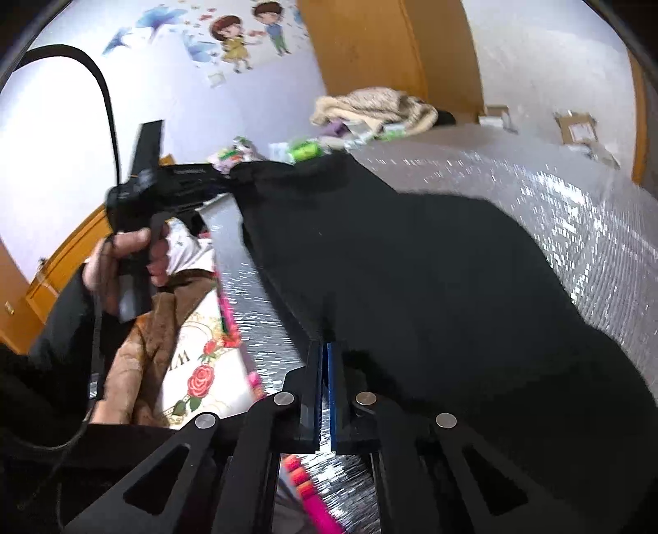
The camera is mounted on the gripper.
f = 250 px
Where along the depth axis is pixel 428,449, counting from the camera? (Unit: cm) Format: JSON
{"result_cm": 5.9}
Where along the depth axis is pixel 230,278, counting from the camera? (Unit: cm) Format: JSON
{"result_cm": 26.8}
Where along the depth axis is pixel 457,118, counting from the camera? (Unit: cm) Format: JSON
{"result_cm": 96.7}
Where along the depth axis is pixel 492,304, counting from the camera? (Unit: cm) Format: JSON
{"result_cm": 14.7}
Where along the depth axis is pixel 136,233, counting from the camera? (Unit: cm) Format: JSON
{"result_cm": 19.6}
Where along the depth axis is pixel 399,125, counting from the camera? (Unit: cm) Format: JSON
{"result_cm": 71.4}
